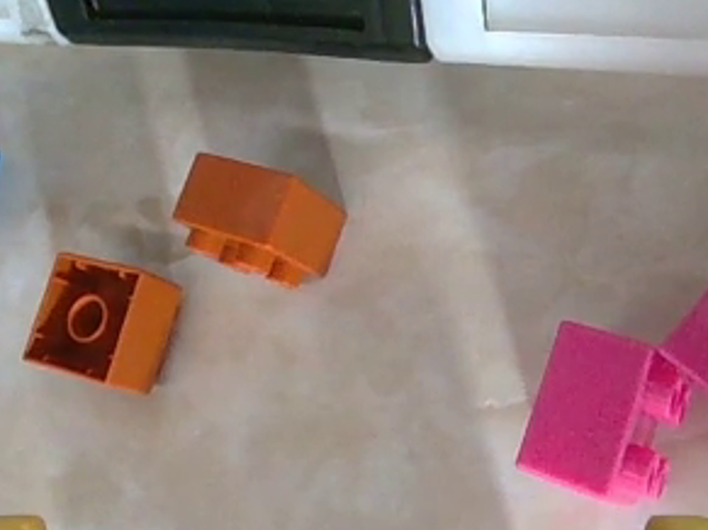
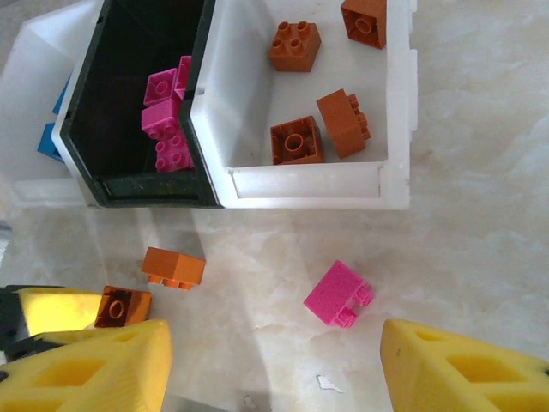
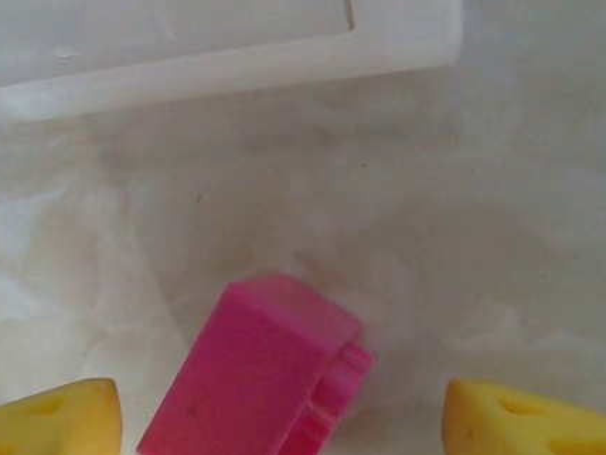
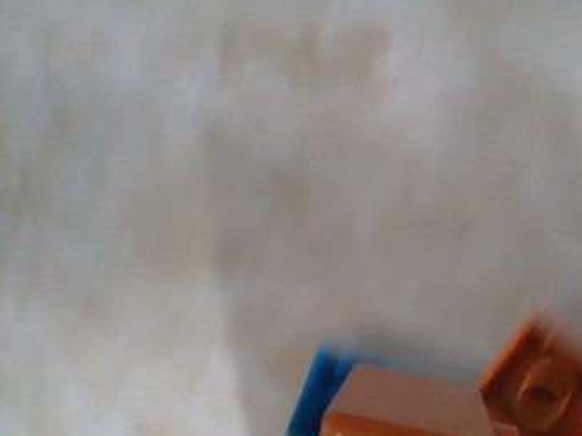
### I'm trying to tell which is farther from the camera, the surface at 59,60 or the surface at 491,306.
the surface at 59,60

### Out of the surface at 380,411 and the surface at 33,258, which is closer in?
the surface at 380,411

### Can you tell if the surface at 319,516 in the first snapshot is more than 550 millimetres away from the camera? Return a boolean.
false

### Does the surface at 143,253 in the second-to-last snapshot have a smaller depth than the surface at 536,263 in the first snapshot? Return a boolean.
true

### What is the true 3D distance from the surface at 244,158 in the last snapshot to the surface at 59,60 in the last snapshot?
116 millimetres

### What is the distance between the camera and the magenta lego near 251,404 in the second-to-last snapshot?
85 millimetres

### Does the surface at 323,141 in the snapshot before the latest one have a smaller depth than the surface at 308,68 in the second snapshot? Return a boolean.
true

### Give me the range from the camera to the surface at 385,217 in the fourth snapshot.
231 millimetres

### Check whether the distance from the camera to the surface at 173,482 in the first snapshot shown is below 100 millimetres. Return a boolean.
false

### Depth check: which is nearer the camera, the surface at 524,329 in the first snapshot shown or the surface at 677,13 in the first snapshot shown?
the surface at 677,13 in the first snapshot shown

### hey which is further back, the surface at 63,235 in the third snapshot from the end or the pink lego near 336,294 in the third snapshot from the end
the surface at 63,235 in the third snapshot from the end

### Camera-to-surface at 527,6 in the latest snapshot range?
227 millimetres

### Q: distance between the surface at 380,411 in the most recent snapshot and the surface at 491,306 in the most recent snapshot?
144 millimetres

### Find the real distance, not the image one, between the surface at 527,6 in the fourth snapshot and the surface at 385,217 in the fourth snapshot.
85 millimetres

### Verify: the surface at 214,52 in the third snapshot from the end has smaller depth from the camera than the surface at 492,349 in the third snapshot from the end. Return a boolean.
false

